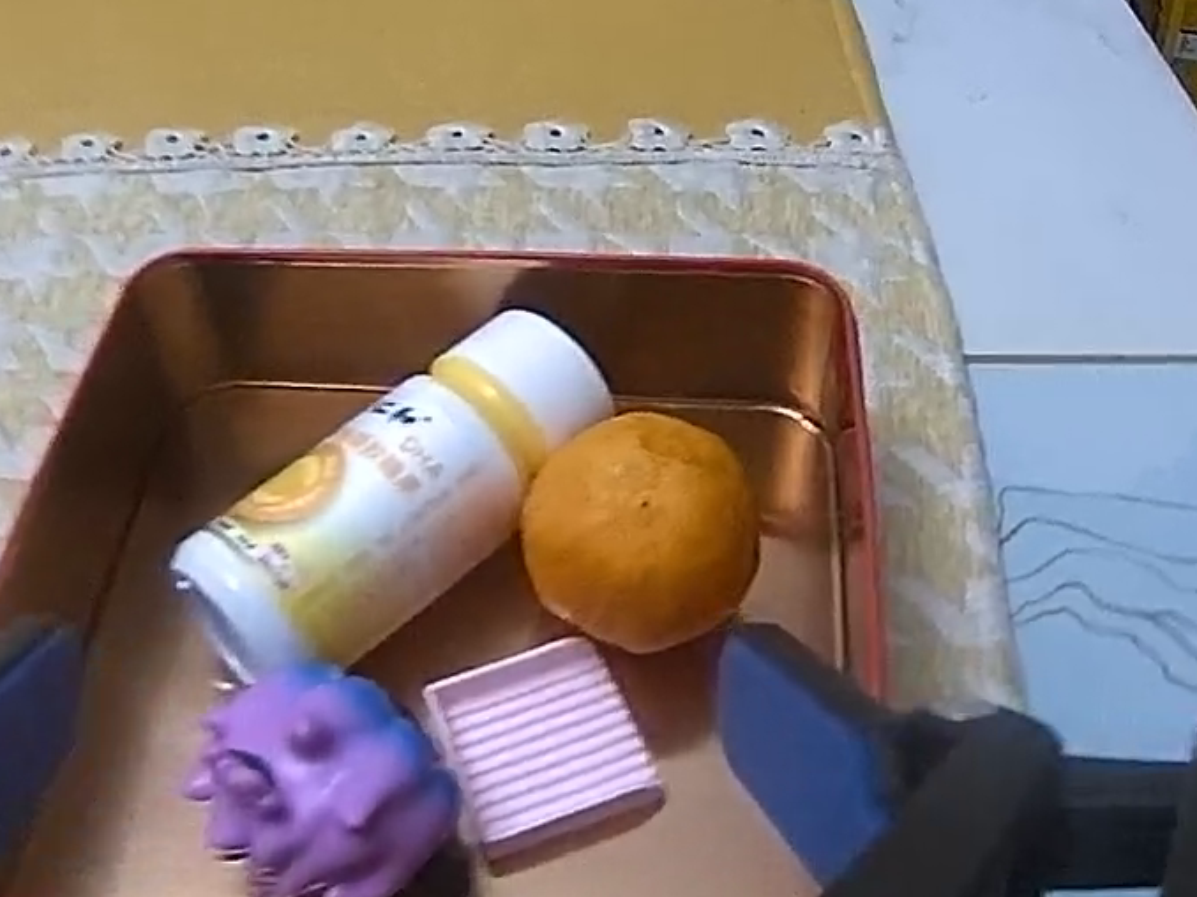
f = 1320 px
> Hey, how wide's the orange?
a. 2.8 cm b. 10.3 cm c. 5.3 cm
c.
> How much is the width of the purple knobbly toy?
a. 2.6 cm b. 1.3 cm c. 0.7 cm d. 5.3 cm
d.
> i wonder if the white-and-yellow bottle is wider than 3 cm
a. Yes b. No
a.
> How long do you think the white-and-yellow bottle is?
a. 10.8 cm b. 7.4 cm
a.
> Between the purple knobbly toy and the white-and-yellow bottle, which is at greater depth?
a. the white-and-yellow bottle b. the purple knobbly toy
a.
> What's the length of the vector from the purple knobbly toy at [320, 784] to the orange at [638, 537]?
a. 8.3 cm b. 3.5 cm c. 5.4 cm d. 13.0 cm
a.
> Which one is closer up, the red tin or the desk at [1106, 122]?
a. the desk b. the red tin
b.
